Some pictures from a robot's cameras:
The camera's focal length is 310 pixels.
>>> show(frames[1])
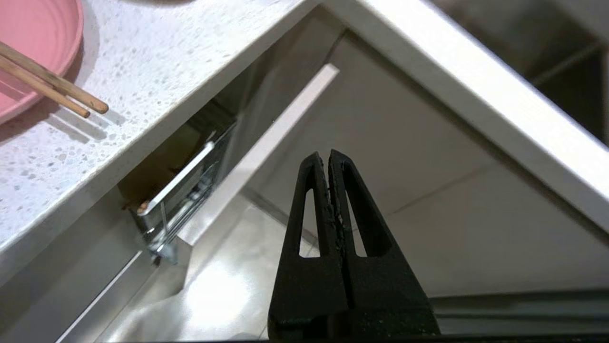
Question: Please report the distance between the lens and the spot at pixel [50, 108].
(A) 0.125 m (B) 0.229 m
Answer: (B) 0.229 m

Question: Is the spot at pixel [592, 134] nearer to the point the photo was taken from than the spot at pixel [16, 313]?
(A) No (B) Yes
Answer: (A) No

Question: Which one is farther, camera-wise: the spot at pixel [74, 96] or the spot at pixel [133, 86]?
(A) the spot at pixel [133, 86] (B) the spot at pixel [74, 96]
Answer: (A) the spot at pixel [133, 86]

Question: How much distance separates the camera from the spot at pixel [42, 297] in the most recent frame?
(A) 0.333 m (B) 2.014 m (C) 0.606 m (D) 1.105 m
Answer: (A) 0.333 m

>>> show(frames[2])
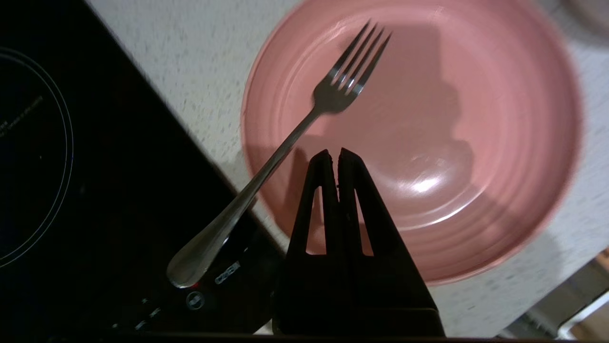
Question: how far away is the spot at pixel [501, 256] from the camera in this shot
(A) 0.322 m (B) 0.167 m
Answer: (B) 0.167 m

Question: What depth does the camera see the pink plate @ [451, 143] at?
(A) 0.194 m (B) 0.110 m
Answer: (A) 0.194 m

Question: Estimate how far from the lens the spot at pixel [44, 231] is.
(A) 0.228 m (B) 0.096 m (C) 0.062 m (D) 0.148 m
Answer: (A) 0.228 m

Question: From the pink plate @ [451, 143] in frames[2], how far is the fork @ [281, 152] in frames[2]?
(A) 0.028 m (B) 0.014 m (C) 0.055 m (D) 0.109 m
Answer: (D) 0.109 m

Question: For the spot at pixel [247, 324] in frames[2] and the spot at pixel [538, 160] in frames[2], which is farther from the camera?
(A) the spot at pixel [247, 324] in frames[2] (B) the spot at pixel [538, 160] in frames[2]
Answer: (A) the spot at pixel [247, 324] in frames[2]

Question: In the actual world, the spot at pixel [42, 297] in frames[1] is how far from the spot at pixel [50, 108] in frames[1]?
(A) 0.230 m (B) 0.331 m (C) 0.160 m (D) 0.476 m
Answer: (A) 0.230 m

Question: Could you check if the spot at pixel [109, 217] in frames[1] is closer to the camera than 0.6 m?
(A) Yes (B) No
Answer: (A) Yes

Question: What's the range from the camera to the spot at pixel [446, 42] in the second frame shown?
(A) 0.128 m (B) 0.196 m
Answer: (B) 0.196 m

